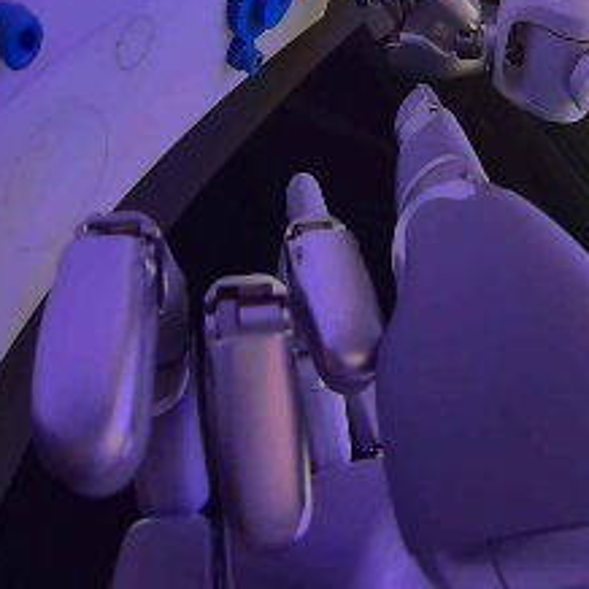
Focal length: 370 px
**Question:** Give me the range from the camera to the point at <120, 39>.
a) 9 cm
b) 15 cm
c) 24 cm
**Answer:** b) 15 cm

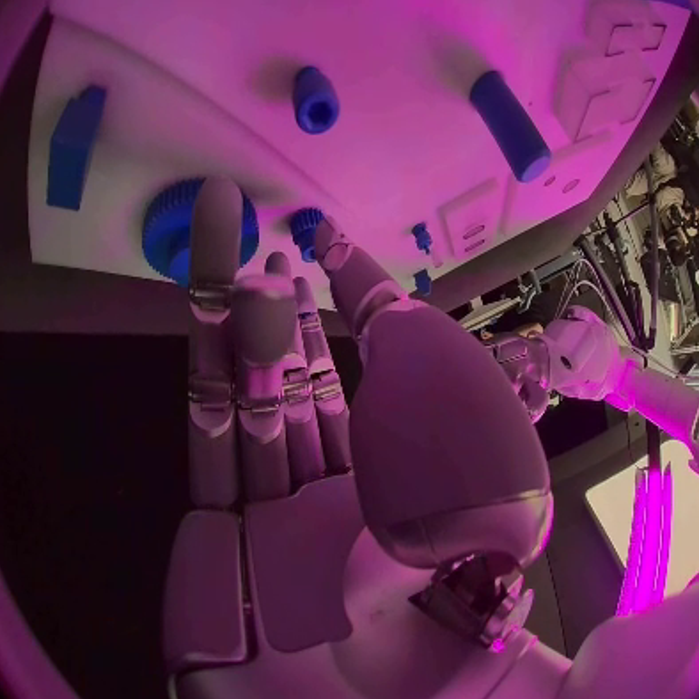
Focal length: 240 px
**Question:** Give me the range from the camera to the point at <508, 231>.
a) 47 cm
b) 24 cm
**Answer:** b) 24 cm

